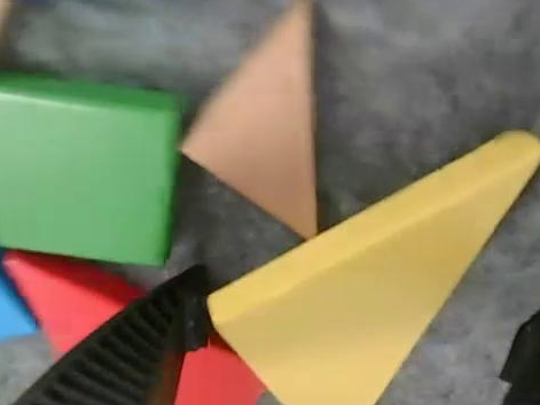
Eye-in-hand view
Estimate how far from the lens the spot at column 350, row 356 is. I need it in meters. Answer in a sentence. Looking through the camera, the spot at column 350, row 356 is about 0.11 meters away.
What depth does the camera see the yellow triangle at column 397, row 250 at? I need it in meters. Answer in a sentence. In this image, the depth of the yellow triangle at column 397, row 250 is roughly 0.09 meters.
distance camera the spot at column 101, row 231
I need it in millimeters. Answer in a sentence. The spot at column 101, row 231 is at a depth of 103 millimeters.
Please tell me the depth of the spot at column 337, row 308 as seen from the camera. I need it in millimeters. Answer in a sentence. The spot at column 337, row 308 appears at a camera distance of 99 millimeters.
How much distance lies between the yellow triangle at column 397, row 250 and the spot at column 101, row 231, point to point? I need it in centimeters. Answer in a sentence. Measured point to point, the yellow triangle at column 397, row 250 and the spot at column 101, row 231 are 6 centimeters apart.
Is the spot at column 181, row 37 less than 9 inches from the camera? yes
